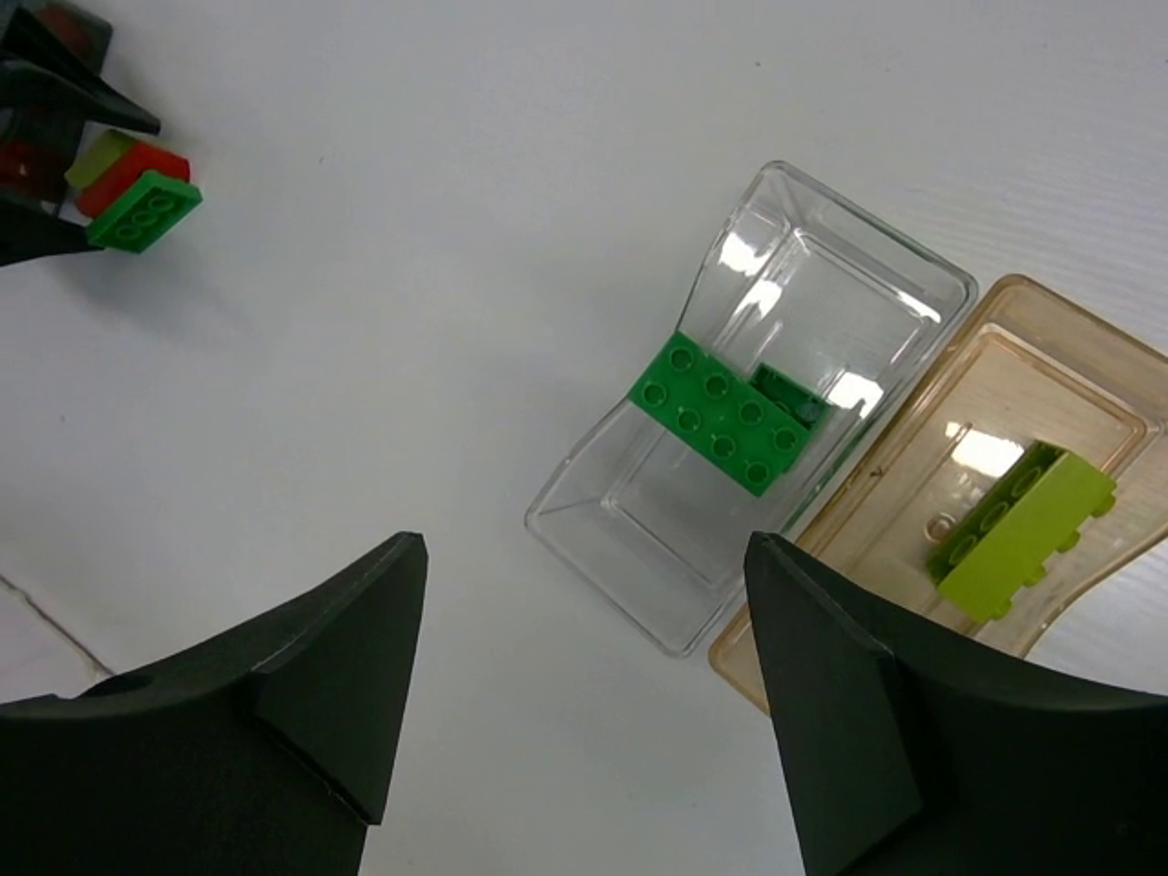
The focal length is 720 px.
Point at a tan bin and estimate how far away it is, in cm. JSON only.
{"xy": [1077, 393], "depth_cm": 25.9}
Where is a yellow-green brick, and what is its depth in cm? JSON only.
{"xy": [1022, 528], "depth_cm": 23.8}
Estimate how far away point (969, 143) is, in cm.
27.1
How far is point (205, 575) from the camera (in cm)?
43.3
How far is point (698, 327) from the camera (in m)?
0.313
